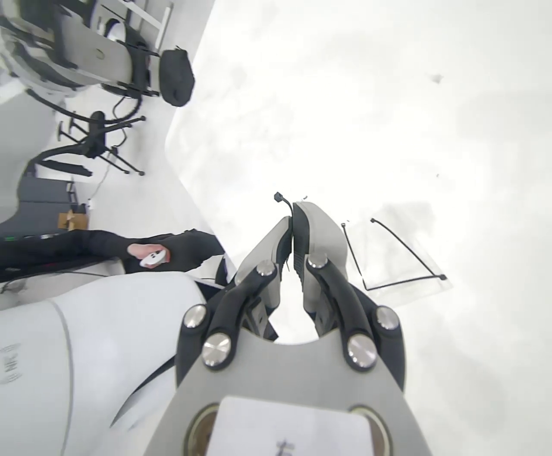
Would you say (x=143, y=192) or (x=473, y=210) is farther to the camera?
(x=143, y=192)

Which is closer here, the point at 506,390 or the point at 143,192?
the point at 506,390

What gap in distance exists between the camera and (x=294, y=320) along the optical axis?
0.308 metres

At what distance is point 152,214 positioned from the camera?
6.910 ft

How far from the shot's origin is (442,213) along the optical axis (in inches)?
8.21

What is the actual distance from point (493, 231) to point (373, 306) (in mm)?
199

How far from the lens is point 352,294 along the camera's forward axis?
7.4cm

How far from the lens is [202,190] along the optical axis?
0.456 meters

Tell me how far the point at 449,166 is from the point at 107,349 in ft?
1.625

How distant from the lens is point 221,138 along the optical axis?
41.5 cm

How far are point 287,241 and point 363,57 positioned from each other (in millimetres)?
285

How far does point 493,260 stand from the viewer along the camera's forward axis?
0.186 meters

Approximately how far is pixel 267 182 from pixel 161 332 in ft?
1.019

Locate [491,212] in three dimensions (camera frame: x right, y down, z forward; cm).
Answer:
(19.4, -0.1, 18.8)

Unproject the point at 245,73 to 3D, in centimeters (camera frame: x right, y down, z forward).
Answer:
(-9.4, -27.6, 37.9)

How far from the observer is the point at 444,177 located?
8.20 inches

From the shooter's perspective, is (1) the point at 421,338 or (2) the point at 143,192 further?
(2) the point at 143,192
